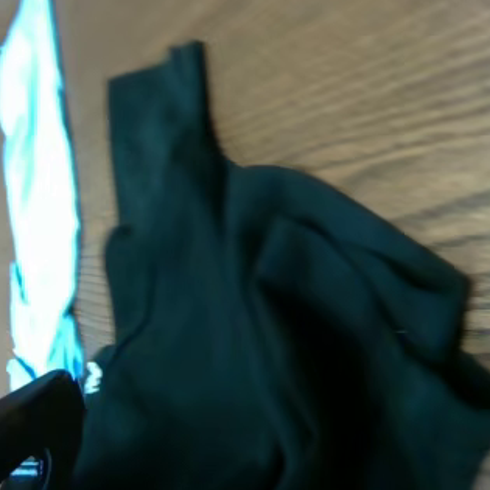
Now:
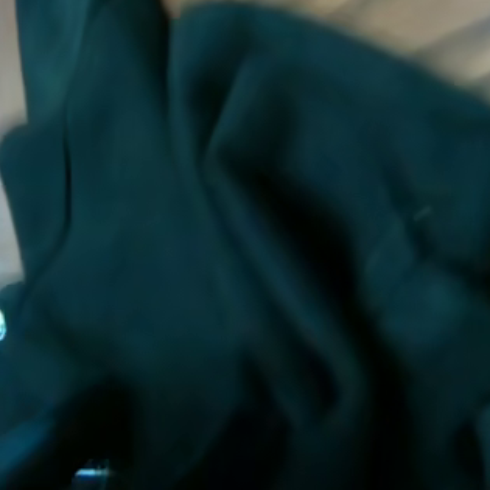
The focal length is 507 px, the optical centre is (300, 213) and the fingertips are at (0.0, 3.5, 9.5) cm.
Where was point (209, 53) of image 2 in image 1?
[252, 200]
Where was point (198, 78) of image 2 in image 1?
[246, 220]
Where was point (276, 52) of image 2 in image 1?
[299, 208]
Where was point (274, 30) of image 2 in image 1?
[299, 192]
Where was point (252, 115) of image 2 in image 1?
[282, 250]
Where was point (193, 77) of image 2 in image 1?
[242, 218]
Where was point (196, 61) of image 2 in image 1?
[245, 207]
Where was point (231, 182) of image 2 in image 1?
[263, 302]
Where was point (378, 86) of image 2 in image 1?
[363, 243]
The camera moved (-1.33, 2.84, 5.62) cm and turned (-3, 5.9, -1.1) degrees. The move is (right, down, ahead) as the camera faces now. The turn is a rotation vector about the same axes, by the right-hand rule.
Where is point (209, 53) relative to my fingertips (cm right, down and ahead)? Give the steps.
In image 1: (252, 200)
Lens distortion: small
Without the rotation = (252, 200) rotated by (3, -5.9, 1.1) degrees = (199, 172)
Shift in y = 172 − 53 = 119 px
Pixels from centre = 172 − 213 = -41 px
Depth = (focal length × move down − pixels from centre × move ahead) ÷ shift = (507 × 2.84 − (-41) × 5.62) ÷ 119 = (1439.88 − (-230.42)) ÷ 119 = 1670.3 ÷ 119 = 14.0 cm
Right of the camera = (x − centre x) × depth ÷ focal length = (209 − 300) × 14.0 ÷ 507 = -2.5 cm
Down from the camera = (y − centre y) × depth ÷ focal length = (53 − 213) × 14.0 ÷ 507 = -4.4 cm
From the fingertips = (right, down, depth) − fingertips = (-2.5, -4.4, 14.0) − (0.0, 3.5, 9.5) = (-2.5, -7.9, 4.5) cm
Between the fingers? no
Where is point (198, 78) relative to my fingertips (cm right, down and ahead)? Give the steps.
In image 1: (246, 220)
Lens distortion: small
Without the rotation = (246, 220) rotated by (3, -5.9, 1.1) degrees = (192, 192)
Shift in y = 192 − 78 = 114 px
Pixels from centre = 192 − 213 = -21 px
Depth = (focal length × move down − pixels from centre × move ahead) ÷ shift = (507 × 2.84 − (-21) × 5.62) ÷ 114 = (1439.88 − (-118.02)) ÷ 114 = 1557.9 ÷ 114 = 13.7 cm
Right of the camera = (x − centre x) × depth ÷ focal length = (198 − 300) × 13.7 ÷ 507 = -2.8 cm
Down from the camera = (y − centre y) × depth ÷ focal length = (78 − 213) × 13.7 ÷ 507 = -3.6 cm
From the fingertips = (right, down, depth) − fingertips = (-2.8, -3.6, 13.7) − (0.0, 3.5, 9.5) = (-2.8, -7.1, 4.2) cm
Between the fingers? no
